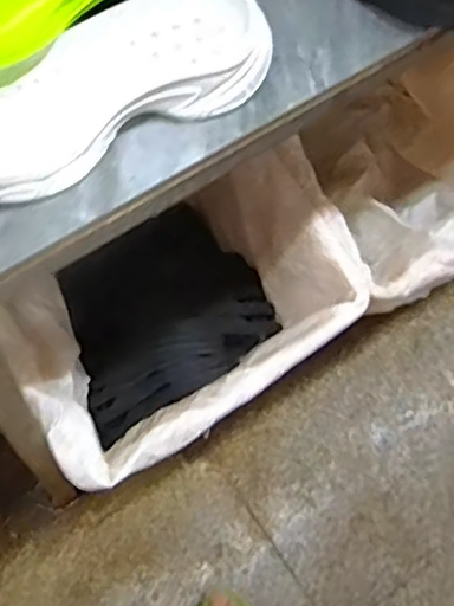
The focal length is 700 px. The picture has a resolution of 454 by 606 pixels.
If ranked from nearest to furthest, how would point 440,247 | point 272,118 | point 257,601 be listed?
point 272,118
point 440,247
point 257,601

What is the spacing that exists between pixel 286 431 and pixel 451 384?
36.1 centimetres

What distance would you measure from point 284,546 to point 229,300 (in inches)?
19.18

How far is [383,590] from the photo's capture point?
130.3cm

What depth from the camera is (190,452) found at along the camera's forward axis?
1.36m

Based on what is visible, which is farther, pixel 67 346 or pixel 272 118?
pixel 67 346

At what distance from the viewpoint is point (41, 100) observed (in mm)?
496

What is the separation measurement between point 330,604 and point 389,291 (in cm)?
62.9

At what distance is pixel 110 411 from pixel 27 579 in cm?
41.4

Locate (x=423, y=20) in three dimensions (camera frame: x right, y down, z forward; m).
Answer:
(0.150, -0.217, 0.566)

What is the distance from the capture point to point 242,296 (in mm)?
1192

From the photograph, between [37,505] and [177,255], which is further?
[37,505]

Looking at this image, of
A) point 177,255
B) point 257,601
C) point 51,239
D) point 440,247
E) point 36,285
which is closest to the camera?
point 51,239

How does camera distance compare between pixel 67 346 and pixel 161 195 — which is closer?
pixel 161 195

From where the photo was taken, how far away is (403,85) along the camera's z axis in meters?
1.32

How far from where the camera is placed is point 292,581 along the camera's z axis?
1295 mm

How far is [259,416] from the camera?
139.0 cm

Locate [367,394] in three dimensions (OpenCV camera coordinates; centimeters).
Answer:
(27.6, 18.4, 143.9)

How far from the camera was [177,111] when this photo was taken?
1.639 feet

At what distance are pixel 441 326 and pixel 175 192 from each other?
3.768 ft

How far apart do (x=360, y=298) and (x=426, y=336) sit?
2.029ft

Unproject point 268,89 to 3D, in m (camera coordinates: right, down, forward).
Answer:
(0.030, -0.159, 0.536)

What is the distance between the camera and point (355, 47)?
0.55 metres
